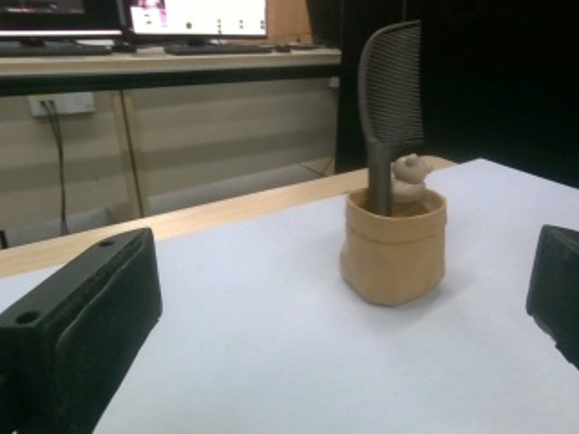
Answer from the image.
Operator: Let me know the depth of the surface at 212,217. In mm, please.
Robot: The camera is 477 mm from the surface at 212,217.
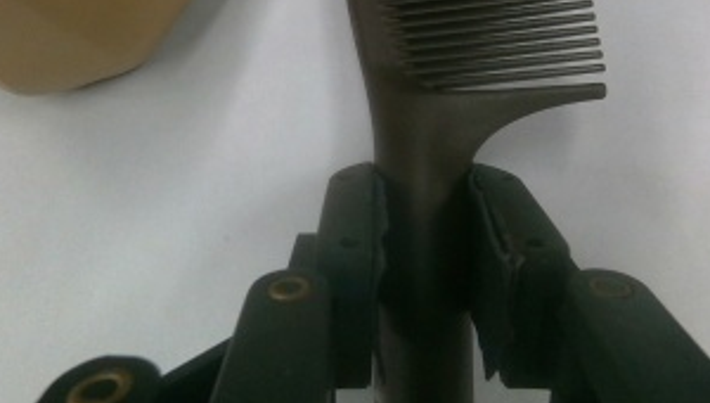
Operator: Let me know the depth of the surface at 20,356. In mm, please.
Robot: The camera is 109 mm from the surface at 20,356.
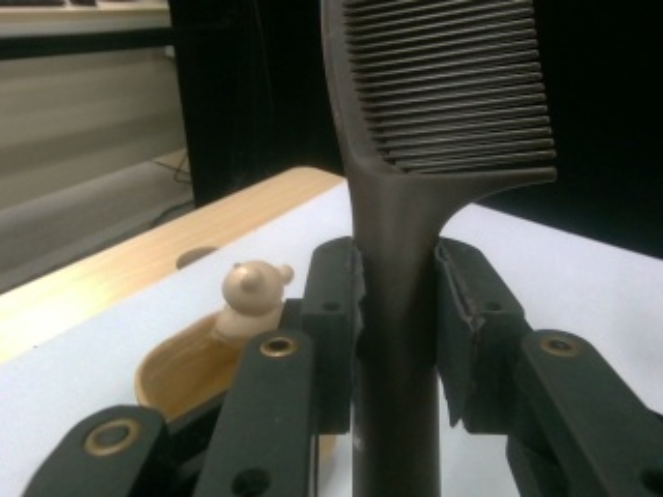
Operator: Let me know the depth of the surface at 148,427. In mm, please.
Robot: The camera is 60 mm from the surface at 148,427.
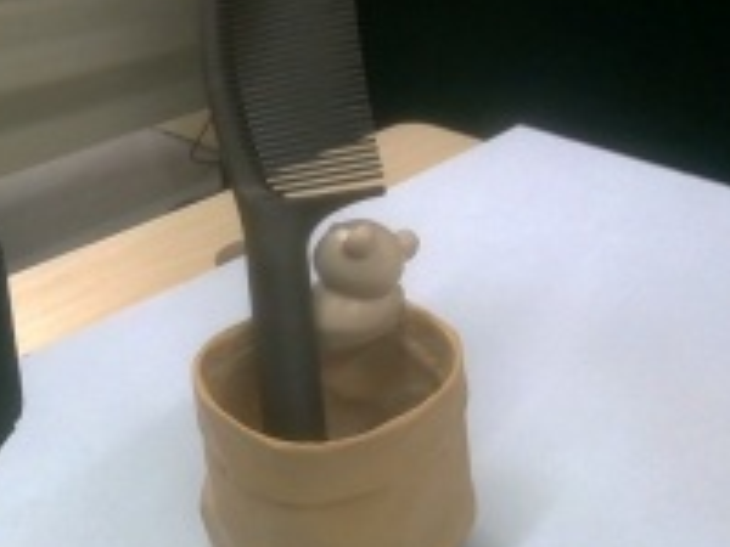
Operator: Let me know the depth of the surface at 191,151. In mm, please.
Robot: The camera is 2105 mm from the surface at 191,151.
